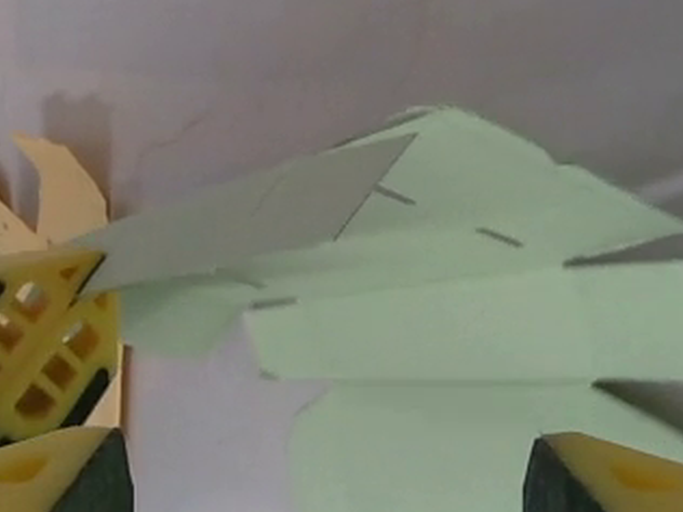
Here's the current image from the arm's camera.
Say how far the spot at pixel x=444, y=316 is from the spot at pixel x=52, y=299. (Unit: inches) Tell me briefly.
Around 5.6 inches.

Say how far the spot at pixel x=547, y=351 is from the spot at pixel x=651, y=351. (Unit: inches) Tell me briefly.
Around 1.5 inches.

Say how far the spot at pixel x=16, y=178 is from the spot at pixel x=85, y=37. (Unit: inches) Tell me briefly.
Around 5.7 inches.

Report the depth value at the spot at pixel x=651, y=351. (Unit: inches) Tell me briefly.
The depth is 10.6 inches.

